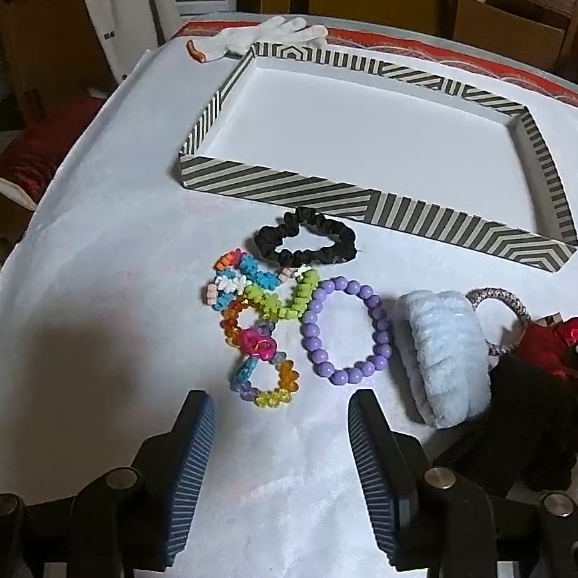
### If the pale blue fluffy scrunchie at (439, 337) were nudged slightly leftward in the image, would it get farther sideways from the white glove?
No

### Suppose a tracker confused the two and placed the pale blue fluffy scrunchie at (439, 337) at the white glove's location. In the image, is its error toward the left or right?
Left

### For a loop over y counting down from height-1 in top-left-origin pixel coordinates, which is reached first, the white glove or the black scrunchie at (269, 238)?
The black scrunchie

